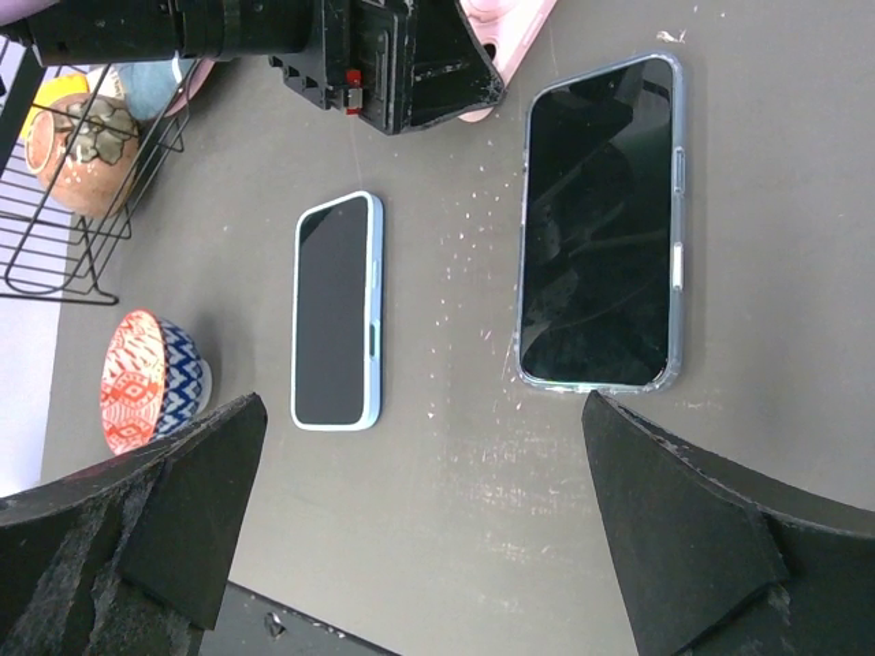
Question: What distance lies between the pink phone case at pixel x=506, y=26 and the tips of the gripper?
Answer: 9.2 inches.

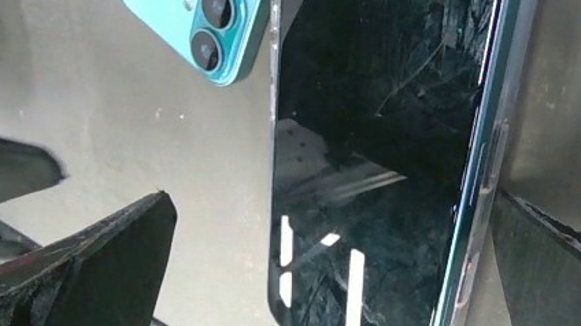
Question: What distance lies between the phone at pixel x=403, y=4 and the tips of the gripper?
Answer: 2.3 inches.

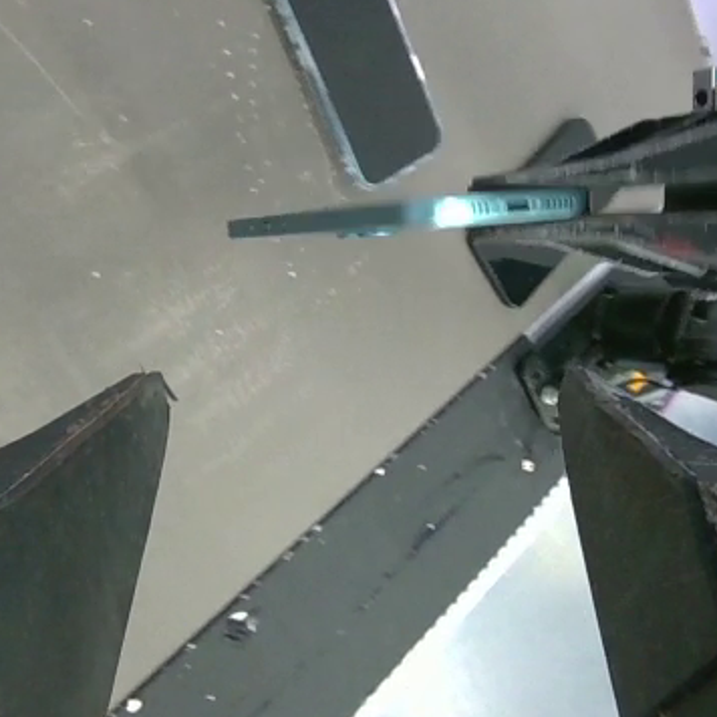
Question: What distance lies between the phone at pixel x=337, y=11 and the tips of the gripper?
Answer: 13.8 inches.

